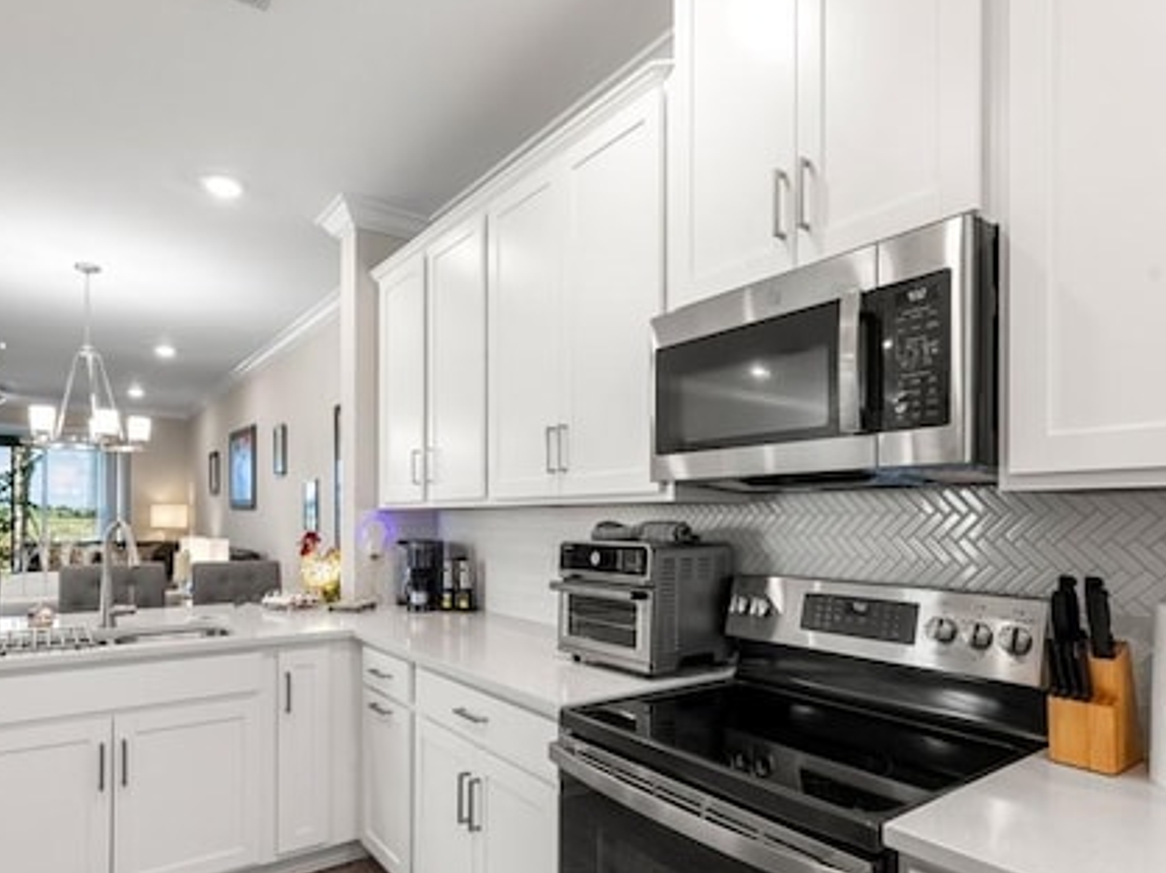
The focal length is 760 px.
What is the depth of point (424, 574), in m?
3.271
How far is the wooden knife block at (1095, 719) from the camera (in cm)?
117.6
